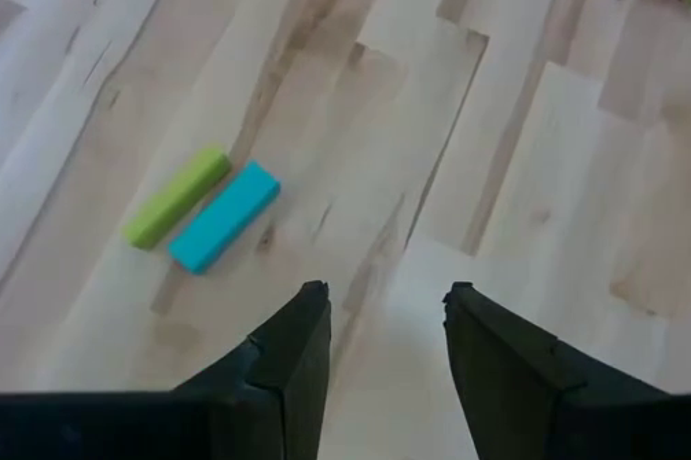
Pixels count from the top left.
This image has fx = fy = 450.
To hold on to the cyan block near (x=232, y=210) with a single half-width crop, which side should I cut away, left or right?

right

A crop window starts centred on the image; to bring it closer to the cyan block near (x=232, y=210), should it slide right or left?

left

